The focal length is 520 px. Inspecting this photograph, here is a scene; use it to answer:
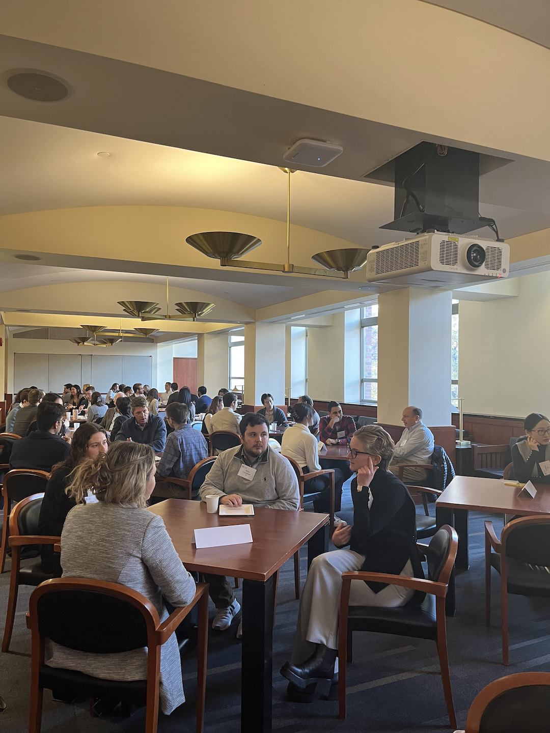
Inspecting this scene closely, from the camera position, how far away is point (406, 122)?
2271 millimetres

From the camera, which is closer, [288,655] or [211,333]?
[288,655]

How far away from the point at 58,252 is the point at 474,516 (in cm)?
472

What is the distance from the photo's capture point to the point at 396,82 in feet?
7.45

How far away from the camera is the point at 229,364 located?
1502 centimetres

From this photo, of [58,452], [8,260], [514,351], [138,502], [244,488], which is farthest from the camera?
[514,351]

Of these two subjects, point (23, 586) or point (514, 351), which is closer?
point (23, 586)

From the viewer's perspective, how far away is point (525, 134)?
2.56 m

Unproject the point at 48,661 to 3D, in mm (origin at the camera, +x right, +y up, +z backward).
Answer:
(-750, -980, -1714)

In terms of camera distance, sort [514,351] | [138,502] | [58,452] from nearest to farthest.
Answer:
[138,502], [58,452], [514,351]

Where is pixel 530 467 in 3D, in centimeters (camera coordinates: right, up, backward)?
(181, -72, -366)

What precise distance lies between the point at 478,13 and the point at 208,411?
18.9ft

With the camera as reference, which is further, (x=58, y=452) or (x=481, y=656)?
(x=58, y=452)

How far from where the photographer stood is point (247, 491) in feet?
9.96

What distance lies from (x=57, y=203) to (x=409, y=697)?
171 inches

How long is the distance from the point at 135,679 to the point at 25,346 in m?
14.6

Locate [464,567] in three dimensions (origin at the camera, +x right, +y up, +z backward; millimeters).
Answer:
(1381, -1467, -3775)

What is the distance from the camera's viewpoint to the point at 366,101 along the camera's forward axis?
7.22 ft

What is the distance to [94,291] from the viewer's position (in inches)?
345

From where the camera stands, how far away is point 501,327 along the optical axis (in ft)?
23.5

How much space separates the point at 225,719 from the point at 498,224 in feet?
14.0

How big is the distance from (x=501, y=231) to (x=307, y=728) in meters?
4.28

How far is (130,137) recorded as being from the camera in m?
2.46
